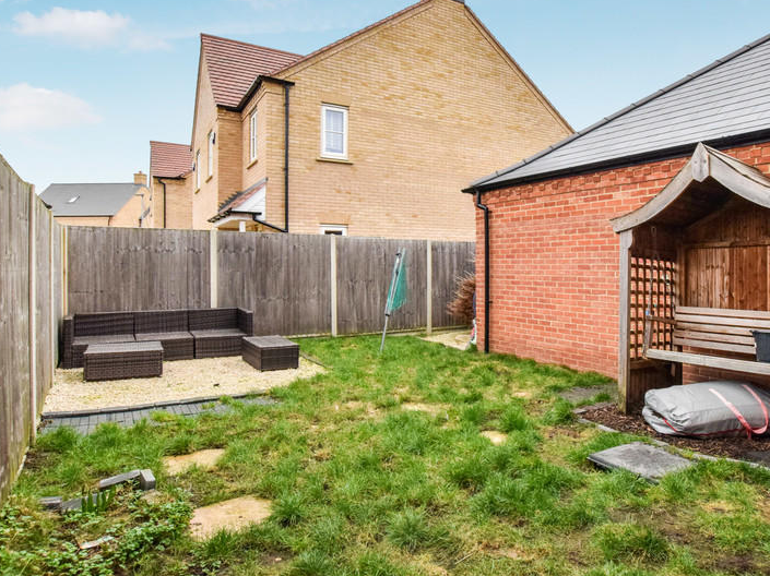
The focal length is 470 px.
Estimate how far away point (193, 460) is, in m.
2.958
